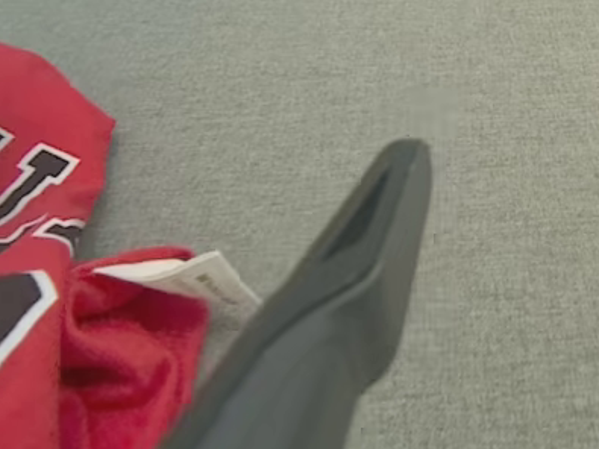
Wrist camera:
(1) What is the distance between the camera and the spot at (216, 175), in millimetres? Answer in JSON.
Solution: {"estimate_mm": 272}
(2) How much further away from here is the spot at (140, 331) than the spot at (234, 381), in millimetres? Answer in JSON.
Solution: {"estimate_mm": 133}
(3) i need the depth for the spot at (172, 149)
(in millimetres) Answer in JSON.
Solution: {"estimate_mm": 288}
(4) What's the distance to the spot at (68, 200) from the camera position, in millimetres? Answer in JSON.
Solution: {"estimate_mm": 252}
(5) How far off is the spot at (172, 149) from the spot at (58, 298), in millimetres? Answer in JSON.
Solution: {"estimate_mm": 108}
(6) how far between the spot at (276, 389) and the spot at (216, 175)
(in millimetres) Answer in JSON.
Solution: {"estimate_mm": 202}
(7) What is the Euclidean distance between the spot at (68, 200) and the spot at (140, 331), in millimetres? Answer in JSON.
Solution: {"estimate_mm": 63}
